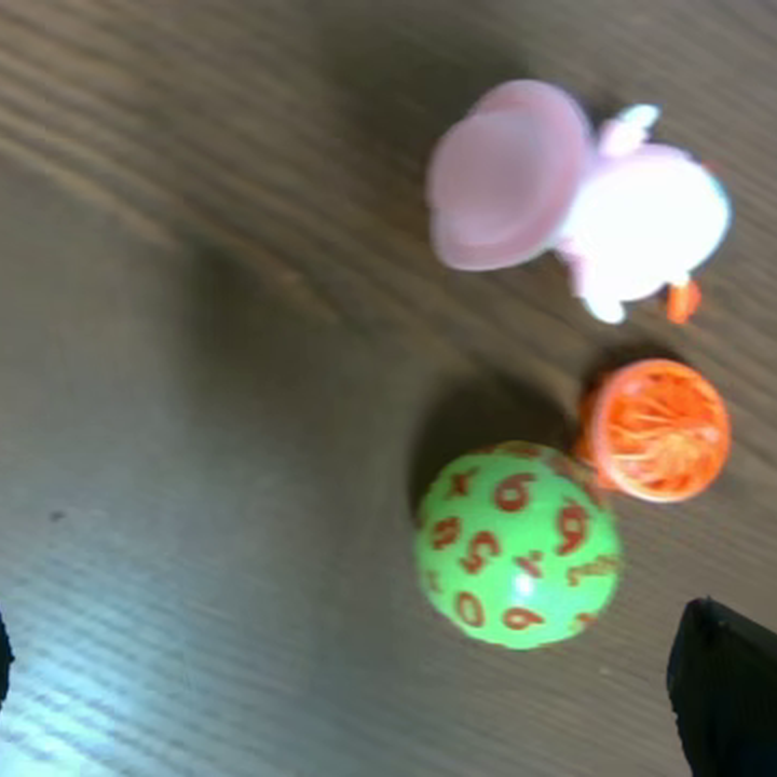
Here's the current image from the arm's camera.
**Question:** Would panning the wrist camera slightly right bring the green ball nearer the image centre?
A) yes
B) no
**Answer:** A

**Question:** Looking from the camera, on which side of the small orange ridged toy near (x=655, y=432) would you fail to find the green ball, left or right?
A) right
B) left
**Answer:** A

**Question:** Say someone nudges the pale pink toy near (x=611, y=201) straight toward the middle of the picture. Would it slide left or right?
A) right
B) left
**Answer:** B

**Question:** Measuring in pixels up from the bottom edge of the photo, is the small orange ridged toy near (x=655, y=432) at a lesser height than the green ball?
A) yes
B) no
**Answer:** B

